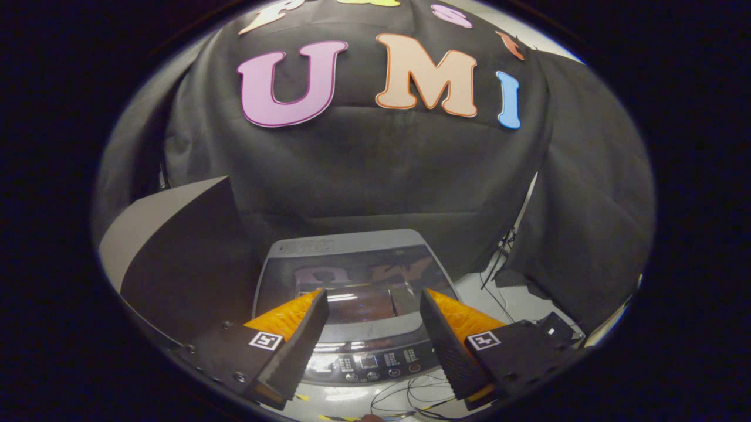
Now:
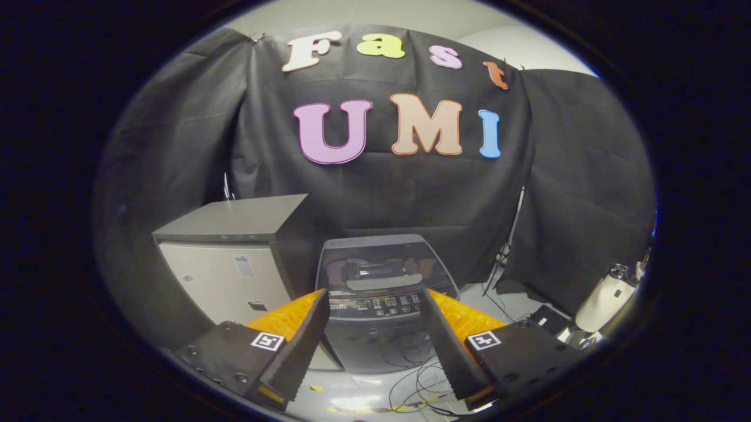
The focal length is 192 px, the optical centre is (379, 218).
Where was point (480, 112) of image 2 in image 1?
[498, 73]
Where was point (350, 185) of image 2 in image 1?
[313, 156]
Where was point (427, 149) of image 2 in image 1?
[430, 104]
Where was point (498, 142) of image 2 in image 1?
[518, 111]
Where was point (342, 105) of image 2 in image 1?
[303, 50]
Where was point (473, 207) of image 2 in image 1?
[484, 190]
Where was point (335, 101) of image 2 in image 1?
[294, 46]
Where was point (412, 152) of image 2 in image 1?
[407, 107]
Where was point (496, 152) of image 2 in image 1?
[516, 122]
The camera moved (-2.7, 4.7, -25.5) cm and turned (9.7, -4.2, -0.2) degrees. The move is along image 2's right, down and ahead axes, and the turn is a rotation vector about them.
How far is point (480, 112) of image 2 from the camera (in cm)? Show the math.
Same point in image 1: (498, 73)
Lens distortion: too large to triangulate
Estimated depth ≈ 67.9 cm
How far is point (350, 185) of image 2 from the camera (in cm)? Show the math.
Same point in image 1: (313, 156)
Lens distortion: too large to triangulate
Estimated depth ≈ 76.4 cm
